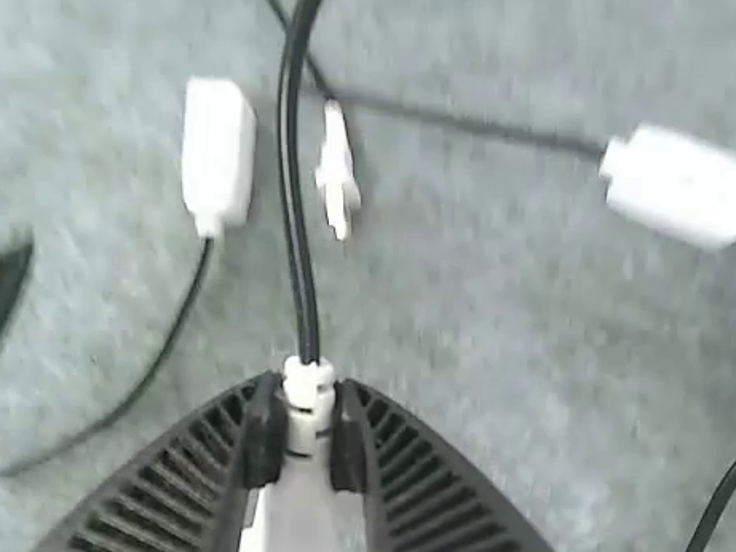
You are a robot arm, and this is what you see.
Tell me the distance from the viewpoint to the white plug located at (296, 536). No need to be exact.
approx. 13 centimeters
Tell me the distance from the viewpoint to the small loose plug located at (337, 176). No need to be exact.
approx. 28 centimeters
Tell me the distance from the viewpoint to the point at (436, 329). No need to be exact.
approx. 29 centimeters
Tell me the distance from the viewpoint to the point at (518, 307). No need to be exact.
approx. 29 centimeters
